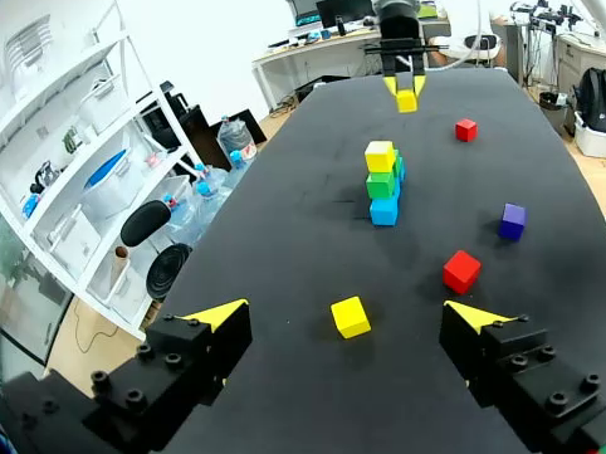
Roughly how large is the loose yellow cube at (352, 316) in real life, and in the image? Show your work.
Actual span: about 3.3 cm
Edges: (334, 324), (365, 312)
Apparent span = sqrt((365 - 334)^2 + (324 - 312)^2) = 33 px
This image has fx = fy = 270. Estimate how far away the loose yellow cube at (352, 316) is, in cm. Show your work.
Depth = focal length * actual span / apparent span = 270 * 3.3 / 33 = 27.0 cm
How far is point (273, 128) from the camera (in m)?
2.669
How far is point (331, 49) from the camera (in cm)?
298.2
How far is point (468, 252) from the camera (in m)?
0.295
